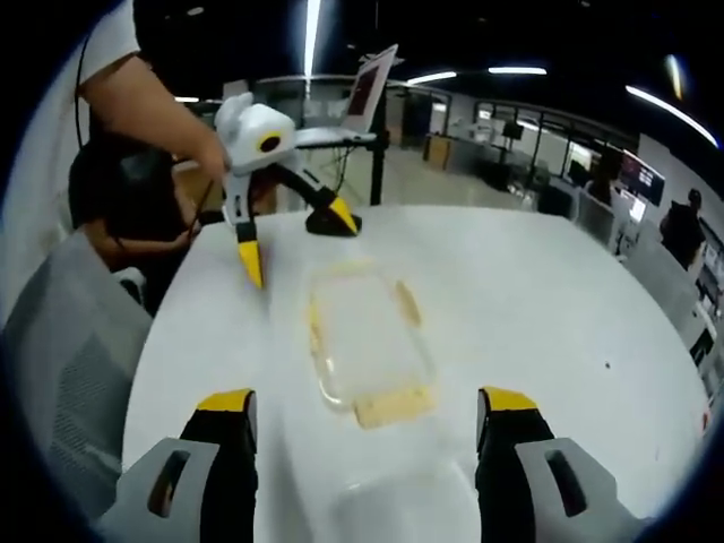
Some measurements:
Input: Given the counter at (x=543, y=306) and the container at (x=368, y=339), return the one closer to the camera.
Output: container
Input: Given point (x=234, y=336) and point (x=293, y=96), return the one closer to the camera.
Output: point (x=234, y=336)
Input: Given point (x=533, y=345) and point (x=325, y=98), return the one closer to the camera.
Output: point (x=533, y=345)
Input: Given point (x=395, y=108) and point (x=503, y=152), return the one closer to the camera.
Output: point (x=503, y=152)
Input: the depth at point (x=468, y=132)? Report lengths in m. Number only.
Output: 4.14
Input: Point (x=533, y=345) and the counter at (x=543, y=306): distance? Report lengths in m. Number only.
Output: 0.10
